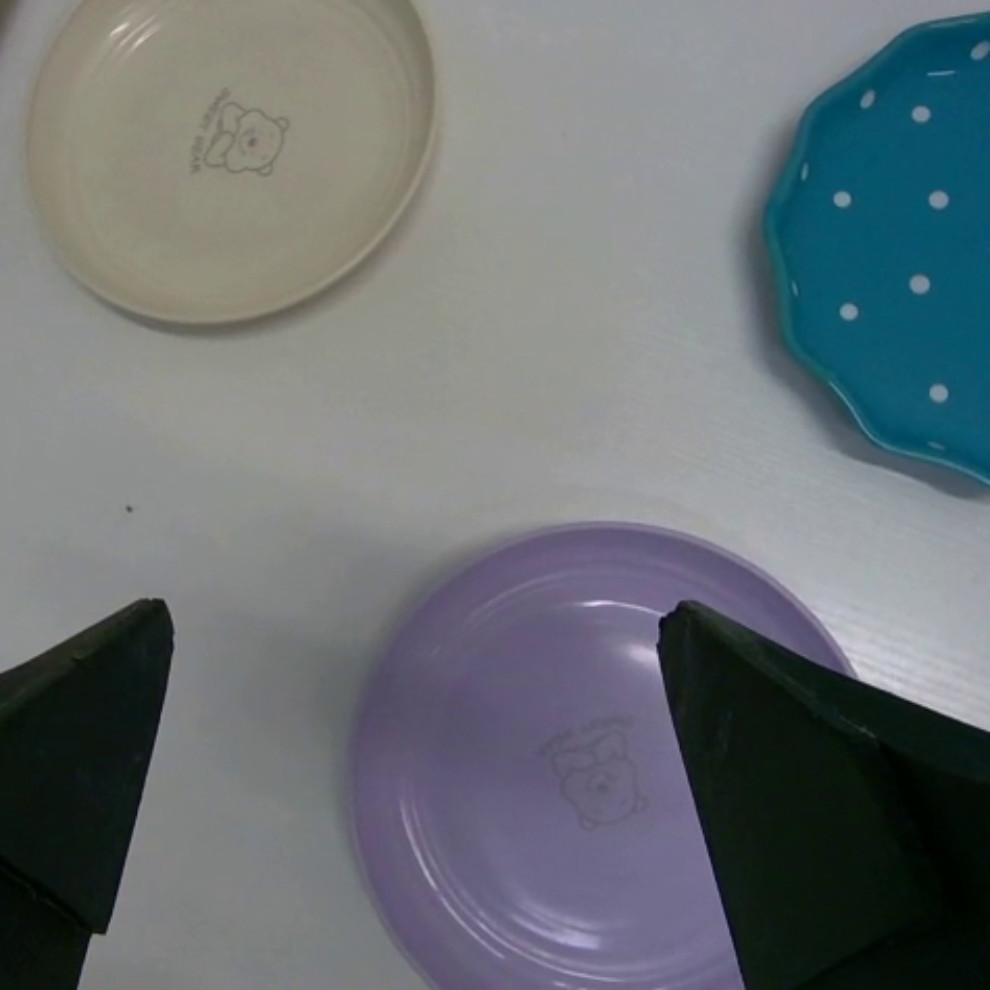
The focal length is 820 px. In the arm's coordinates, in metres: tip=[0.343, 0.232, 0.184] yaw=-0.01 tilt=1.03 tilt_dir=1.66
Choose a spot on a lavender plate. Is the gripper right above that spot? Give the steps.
Lavender plate: at (526, 828)
Spot straight below the gripper: (497, 630)
Error right in the picture ≈ 0.009 m
Error up in the picture ≈ -0.078 m
Picture right, in the arm's axes = (cos(yaw), sin(yaw)) = (cos(-0.01), sin(-0.01)) = (1.000, -0.010)
Picture up, in the arm's axes = (-sin(yaw), cos(yaw)) = (0.010, 1.000)
Move = error right × picture right + error up × picture up = 0.009 × (1.000, -0.010) + (-0.078) × (0.010, 1.000) = (0.008, -0.078) m
Goal = tip + move = (0.343, 0.232) + (0.008, -0.078) = (0.351, 0.154) m
Distance to move = √(0.008² + (-0.078)²) = 0.078 m
Lined up (within 0.02 m)? 0.078 ≥ 0.02, so no
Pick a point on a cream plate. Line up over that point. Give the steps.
Cream plate: at (230, 140)
Spot straight below the gripper: (497, 630)
Error right in the picture ≈ -0.120 m
Error up in the picture ≈ 0.232 m
Picture right, in the arm's axes = (cos(yaw), sin(yaw)) = (cos(-0.01), sin(-0.01)) = (1.000, -0.010)
Picture up, in the arm's axes = (-sin(yaw), cos(yaw)) = (0.010, 1.000)
Move = error right × picture right + error up × picture up = -0.120 × (1.000, -0.010) + 0.232 × (0.010, 1.000) = (-0.118, 0.233) m
Goal = tip + move = (0.343, 0.232) + (-0.118, 0.233) = (0.225, 0.465) m
Distance to move = √((-0.118)² + 0.233²) = 0.261 m
Already lined up (within 0.02 m)? 0.261 ≥ 0.02, so no
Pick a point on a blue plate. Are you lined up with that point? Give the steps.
Blue plate: at (924, 207)
Spot straight below the gripper: (497, 630)
Error right in the picture ≈ 0.178 m
Error up in the picture ≈ 0.167 m
Picture right, in the arm's axes = (cos(yaw), sin(yaw)) = (cos(-0.01), sin(-0.01)) = (1.000, -0.010)
Picture up, in the arm's axes = (-sin(yaw), cos(yaw)) = (0.010, 1.000)
Move = error right × picture right + error up × picture up = 0.178 × (1.000, -0.010) + 0.167 × (0.010, 1.000) = (0.180, 0.165) m
Goal = tip + move = (0.343, 0.232) + (0.180, 0.165) = (0.523, 0.397) m
Distance to move = √(0.180² + 0.165²) = 0.244 m
Lined up (within 0.02 m)? 0.244 ≥ 0.02, so no
